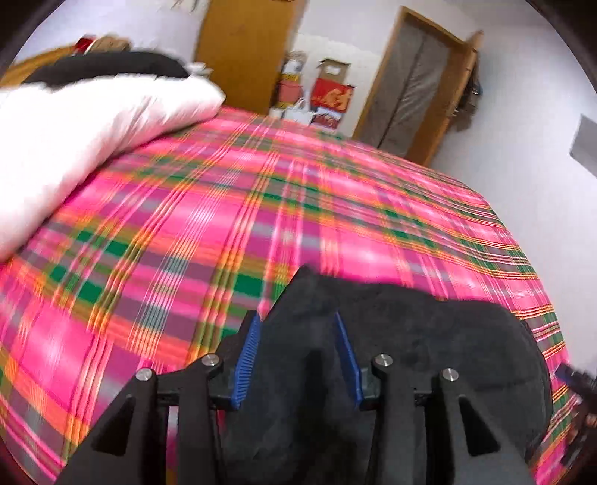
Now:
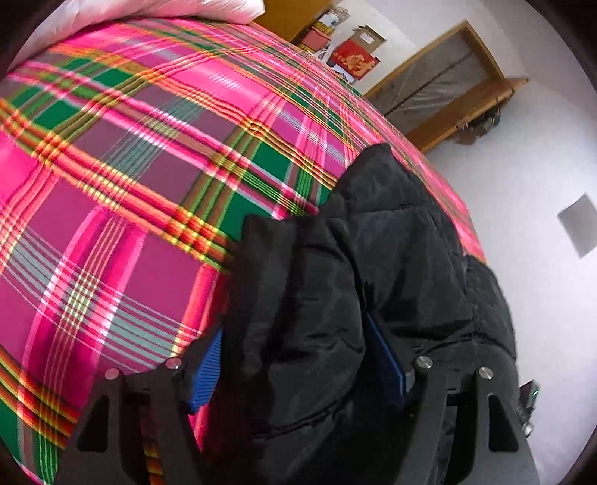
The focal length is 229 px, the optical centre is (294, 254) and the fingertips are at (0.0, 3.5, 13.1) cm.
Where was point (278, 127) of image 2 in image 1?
[251, 246]
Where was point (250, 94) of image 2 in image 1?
[224, 220]
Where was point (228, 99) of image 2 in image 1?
[206, 238]
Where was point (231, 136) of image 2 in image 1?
[213, 278]
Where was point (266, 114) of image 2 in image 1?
[240, 237]
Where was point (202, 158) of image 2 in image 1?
[196, 306]
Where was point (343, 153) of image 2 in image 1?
[319, 236]
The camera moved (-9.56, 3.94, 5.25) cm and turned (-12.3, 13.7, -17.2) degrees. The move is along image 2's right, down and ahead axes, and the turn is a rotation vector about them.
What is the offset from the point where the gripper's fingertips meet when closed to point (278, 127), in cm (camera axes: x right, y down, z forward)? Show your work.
In image 1: (251, 246)
Lens distortion: noticeable, but triangulation still works here
With the camera's turn undone = (251, 246) rotated by (12.3, -13.7, 17.2) degrees = (201, 171)
Disparity in x = 201 − 278 = -77 px
Pixels from centre = 201 − 294 = -93 px
Depth = (focal length × move right − pixels from centre × move ahead) / disparity = (229 × (-9.56) − (-93) × 5.25) / (-77) = (-2189.24 − (-488.25)) / (-77) = -1700.99 / (-77) = 22.1 cm
Right of the camera ≈ -1.8 cm
Down from the camera ≈ -13.8 cm
Offset = (right, down, depth) − fingertips = (-1.8, -13.8, 22.1) − (0.0, 3.5, 13.1) = (-1.8, -17.3, 9.0) cm
Between the fingers? no
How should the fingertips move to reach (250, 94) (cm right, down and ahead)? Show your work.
In image 1: (224, 220)
Lens distortion: too large to triangulate
Depth ≈ 22.8 cm
Right of the camera ≈ -5.4 cm
Down from the camera ≈ -19.8 cm
Offset = (right, down, depth) − fingertips = (-5.4, -19.8, 22.8) − (0.0, 3.5, 13.1) = (-5.4, -23.3, 9.7) cm
Between the fingers? no
